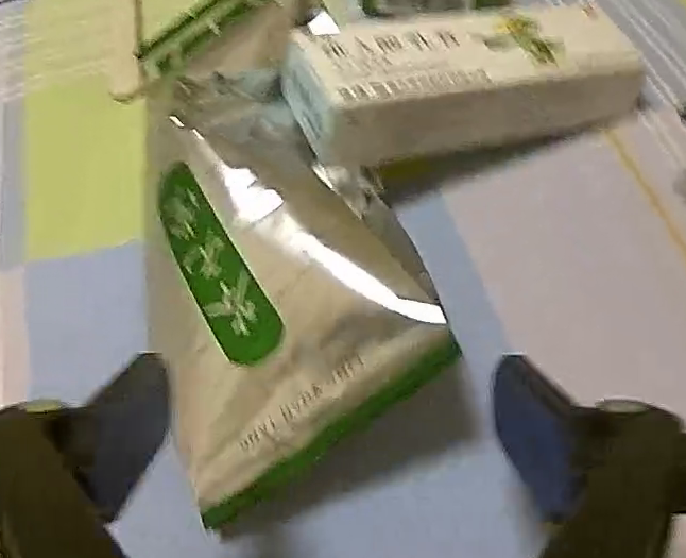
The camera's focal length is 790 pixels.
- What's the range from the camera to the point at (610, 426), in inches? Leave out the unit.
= 4.0
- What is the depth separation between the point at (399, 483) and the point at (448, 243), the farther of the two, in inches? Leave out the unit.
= 1.6
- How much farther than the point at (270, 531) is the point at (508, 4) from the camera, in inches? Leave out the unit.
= 4.3
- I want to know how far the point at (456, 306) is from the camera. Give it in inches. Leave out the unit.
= 9.8
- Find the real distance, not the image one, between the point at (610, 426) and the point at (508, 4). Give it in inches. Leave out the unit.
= 10.4
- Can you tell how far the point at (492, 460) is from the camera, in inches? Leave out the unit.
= 8.7
